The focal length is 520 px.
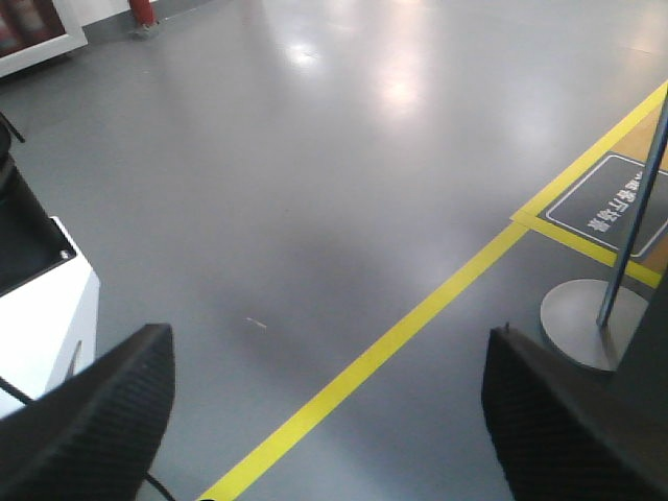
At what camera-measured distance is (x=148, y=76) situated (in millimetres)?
2821

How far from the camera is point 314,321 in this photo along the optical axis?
138.3 centimetres

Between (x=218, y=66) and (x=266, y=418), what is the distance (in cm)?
213.7

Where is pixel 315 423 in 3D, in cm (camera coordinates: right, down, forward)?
(-3.8, 42.4, 116.8)

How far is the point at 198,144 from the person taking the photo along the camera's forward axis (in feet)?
7.201

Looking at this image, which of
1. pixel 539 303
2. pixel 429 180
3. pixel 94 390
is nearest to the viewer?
pixel 94 390

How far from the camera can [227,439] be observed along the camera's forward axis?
1165mm

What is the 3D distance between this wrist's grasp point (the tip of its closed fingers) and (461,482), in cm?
105.8

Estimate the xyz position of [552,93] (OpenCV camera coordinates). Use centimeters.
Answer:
(87.8, -56.9, 207.0)

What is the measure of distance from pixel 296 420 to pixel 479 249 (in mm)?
706

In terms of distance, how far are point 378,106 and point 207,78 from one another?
1.006 meters

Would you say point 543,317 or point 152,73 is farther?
point 152,73

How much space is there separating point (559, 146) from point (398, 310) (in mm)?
911

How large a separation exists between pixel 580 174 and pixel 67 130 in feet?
7.310

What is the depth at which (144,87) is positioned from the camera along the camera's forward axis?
2723 mm

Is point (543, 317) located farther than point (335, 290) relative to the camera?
No

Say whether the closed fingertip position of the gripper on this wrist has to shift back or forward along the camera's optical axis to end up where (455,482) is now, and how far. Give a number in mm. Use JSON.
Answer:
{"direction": "forward", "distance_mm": 917}

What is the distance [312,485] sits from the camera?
1067mm

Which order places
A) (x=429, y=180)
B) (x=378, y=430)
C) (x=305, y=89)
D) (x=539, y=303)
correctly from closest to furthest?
(x=378, y=430), (x=539, y=303), (x=429, y=180), (x=305, y=89)

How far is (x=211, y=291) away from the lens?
5.009 ft

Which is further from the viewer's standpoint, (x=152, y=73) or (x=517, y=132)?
(x=152, y=73)

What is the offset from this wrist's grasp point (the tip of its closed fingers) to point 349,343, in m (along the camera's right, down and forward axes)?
(0.042, 0.247, 1.196)

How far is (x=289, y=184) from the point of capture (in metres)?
1.881

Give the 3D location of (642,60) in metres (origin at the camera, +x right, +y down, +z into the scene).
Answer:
(1.294, -0.736, 2.168)

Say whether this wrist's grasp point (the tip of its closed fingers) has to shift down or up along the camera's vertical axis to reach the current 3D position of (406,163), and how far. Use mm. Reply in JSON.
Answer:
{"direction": "up", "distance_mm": 293}

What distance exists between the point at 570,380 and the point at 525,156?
1.841m

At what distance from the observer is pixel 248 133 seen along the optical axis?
2202 millimetres
